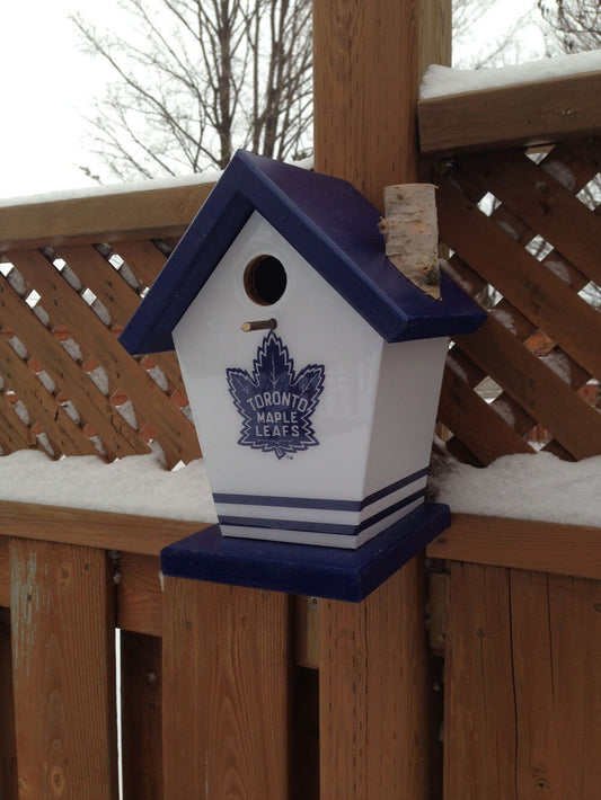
> Judging by the image, how wide do you think the toronto maple leafs logo is?
About 2.3 inches, judging by the image.
> Tell me the distance from the camera to the toronto maple leafs logo.
It's about 27.4 inches away.
> Exceeds 20 inches in width: the birdhouse? True or false?
false
> Please estimate the real-world length of the blue roof, taking its longest visible dimension.
I make the blue roof about 7.8 inches.
> Kindly provide the distance between the toronto maple leafs logo at (276, 400) and the blue roof at (317, 239).
Somewhere around 4.6 inches.
